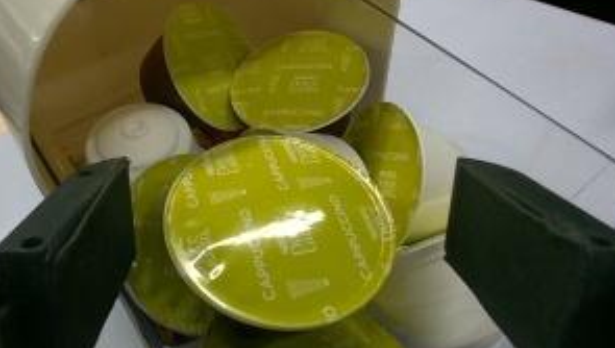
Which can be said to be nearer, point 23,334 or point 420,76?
point 23,334

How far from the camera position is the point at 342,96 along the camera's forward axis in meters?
0.161

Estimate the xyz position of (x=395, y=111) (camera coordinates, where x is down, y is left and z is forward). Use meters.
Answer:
(-0.020, -0.028, 0.149)

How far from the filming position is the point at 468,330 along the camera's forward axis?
119 mm

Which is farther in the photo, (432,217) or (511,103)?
(511,103)

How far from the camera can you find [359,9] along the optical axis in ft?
0.555

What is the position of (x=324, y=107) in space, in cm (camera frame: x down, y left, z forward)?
(-2.3, -0.5, 16.0)

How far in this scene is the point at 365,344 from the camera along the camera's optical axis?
12.2 cm

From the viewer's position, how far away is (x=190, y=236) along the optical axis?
99 mm

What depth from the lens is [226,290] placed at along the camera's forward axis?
90mm

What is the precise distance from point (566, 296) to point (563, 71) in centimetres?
40.8

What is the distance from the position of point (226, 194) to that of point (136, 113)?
0.229ft

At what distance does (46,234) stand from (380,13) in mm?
136

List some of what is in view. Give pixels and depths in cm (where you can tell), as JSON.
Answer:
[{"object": "clear drawer", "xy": [543, 153]}, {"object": "white capsule", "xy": [138, 134], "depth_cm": 15.0}]

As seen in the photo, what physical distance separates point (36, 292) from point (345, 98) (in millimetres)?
120

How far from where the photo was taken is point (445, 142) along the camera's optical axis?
0.152 meters

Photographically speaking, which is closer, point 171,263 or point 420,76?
point 171,263

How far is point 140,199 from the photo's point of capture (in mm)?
110
